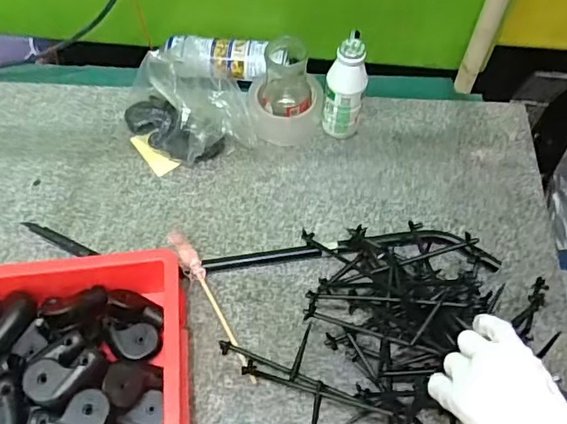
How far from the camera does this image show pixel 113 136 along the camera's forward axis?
2.412ft

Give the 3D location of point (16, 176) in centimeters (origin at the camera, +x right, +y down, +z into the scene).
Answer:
(-34.8, -4.6, 70.2)

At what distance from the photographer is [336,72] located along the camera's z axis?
65.3cm

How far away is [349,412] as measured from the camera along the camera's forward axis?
0.559m

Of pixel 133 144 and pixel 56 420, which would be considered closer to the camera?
pixel 56 420

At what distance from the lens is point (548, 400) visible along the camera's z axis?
0.399 meters

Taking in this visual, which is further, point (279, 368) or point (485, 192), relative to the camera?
point (485, 192)

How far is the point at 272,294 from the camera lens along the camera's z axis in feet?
2.050

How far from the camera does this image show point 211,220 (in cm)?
67.3

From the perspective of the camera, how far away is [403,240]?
634mm

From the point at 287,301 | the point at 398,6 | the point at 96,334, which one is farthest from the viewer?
the point at 398,6

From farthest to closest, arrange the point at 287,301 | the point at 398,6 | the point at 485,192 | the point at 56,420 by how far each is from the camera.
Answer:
the point at 398,6 > the point at 485,192 > the point at 287,301 > the point at 56,420

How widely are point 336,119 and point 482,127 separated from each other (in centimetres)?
21.0

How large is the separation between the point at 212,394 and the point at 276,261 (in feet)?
0.557

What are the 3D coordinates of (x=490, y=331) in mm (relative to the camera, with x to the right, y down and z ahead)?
(169, 98, 441)

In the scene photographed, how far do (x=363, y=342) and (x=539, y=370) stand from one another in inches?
8.29

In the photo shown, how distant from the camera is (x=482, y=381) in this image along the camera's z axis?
0.421 m

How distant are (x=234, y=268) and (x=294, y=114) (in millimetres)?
217

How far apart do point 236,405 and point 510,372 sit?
0.928 feet

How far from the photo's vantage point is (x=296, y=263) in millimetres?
648

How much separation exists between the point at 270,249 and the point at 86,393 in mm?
257

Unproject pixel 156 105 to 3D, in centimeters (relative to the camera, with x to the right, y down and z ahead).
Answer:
(-17.1, -14.4, 72.9)

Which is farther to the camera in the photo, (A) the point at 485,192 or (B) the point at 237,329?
(A) the point at 485,192
